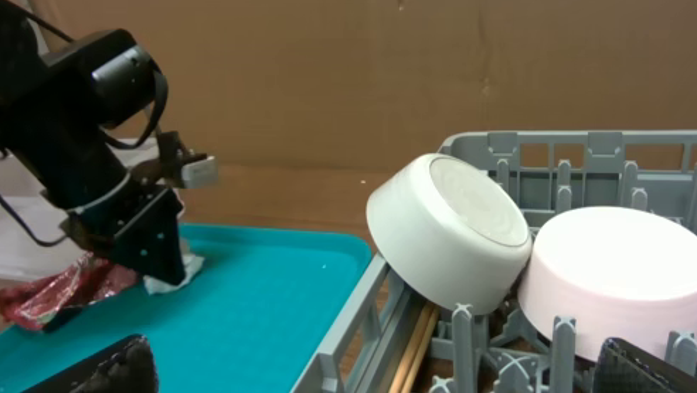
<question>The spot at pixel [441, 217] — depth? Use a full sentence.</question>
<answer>From where the picture was taken, the spot at pixel [441, 217] is about 10.5 inches away.</answer>
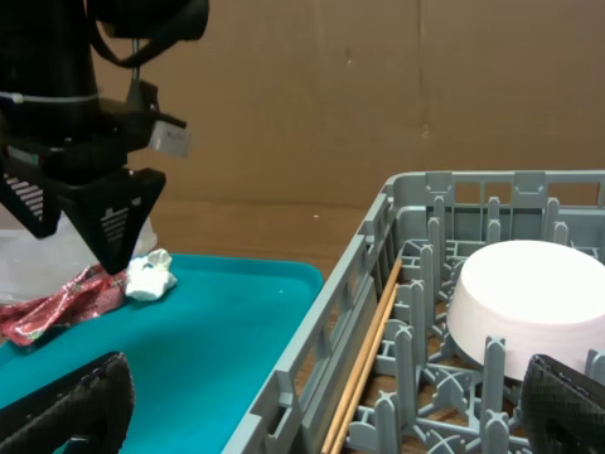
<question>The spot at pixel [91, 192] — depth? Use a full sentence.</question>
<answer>From where the picture was taken, the spot at pixel [91, 192] is about 9.7 inches away.</answer>
